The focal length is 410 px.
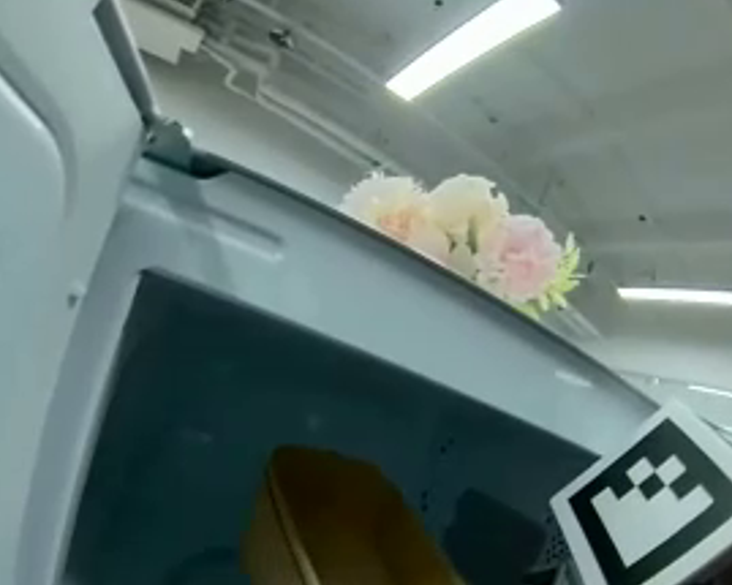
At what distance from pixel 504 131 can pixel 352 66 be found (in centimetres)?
168.2

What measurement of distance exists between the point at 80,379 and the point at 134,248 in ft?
0.119

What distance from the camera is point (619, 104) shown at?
10.017 feet

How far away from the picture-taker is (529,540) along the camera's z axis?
10.04 inches

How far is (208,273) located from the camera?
0.104 m

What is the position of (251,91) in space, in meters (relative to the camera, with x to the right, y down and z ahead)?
(-0.875, -1.641, 3.196)

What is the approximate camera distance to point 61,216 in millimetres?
63

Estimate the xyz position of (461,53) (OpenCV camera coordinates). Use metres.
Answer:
(0.533, -1.355, 2.242)

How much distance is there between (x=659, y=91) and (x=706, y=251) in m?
1.927

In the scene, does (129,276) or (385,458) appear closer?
(129,276)

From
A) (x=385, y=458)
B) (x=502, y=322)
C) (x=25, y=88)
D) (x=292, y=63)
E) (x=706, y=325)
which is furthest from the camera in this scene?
(x=706, y=325)

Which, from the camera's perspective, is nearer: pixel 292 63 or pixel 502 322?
pixel 502 322

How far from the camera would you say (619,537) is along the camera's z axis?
117 mm

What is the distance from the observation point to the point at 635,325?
474.8 centimetres

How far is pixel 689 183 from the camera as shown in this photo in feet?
10.956

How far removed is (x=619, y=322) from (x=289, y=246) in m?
5.856

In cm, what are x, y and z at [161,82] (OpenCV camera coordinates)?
(-159.1, -177.1, 307.7)

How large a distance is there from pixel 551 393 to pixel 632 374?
5.404 m

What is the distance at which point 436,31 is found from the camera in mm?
3036

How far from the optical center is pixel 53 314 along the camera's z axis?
0.068m

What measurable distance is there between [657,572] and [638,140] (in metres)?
4.123

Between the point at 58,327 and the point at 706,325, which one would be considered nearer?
the point at 58,327

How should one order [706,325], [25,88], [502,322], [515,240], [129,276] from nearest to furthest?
[25,88] → [129,276] → [502,322] → [515,240] → [706,325]
